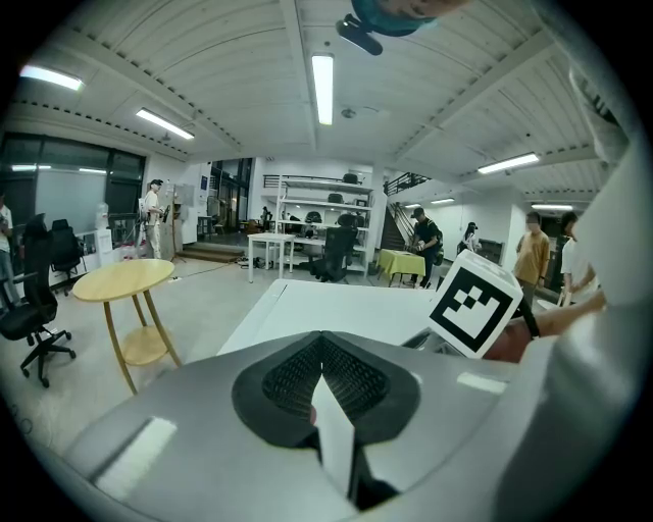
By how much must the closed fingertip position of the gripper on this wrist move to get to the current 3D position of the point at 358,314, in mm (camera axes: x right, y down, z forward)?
(87, 95, 271)

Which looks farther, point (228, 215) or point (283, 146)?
point (228, 215)

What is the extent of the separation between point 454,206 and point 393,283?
410.1cm

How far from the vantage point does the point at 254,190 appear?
16.361 ft

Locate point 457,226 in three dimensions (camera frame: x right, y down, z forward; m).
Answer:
(4.577, -1.050, 4.155)

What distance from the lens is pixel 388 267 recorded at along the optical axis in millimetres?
2551

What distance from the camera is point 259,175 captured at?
5.001 meters

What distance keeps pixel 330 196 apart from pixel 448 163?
118.18 inches

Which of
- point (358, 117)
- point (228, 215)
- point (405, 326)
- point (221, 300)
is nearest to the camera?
point (405, 326)

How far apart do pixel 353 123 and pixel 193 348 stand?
3.780 metres

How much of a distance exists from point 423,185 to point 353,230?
4974 mm

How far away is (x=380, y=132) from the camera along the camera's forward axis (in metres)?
2.302

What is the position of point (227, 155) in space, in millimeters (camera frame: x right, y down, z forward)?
(-2503, -2700, 3212)

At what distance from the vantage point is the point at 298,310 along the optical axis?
0.370 m

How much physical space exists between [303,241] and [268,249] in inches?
28.62

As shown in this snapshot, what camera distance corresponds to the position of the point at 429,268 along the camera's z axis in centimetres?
276.5

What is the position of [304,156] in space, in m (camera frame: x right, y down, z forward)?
(-0.433, -2.489, 3.353)

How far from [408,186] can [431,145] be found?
3253 millimetres

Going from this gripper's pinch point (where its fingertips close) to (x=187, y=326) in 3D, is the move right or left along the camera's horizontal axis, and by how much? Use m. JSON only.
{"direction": "left", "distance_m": 1.361}

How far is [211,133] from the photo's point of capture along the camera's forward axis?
210.7cm

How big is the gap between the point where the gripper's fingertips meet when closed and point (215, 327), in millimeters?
1700

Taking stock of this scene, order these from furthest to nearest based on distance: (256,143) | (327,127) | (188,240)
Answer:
(188,240), (256,143), (327,127)

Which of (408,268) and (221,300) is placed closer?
(221,300)

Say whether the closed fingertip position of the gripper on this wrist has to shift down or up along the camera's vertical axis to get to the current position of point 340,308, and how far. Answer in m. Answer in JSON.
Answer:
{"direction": "down", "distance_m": 0.084}

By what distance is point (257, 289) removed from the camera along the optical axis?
219.7cm

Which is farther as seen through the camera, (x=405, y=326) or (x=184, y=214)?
(x=184, y=214)

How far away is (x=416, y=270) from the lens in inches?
96.11
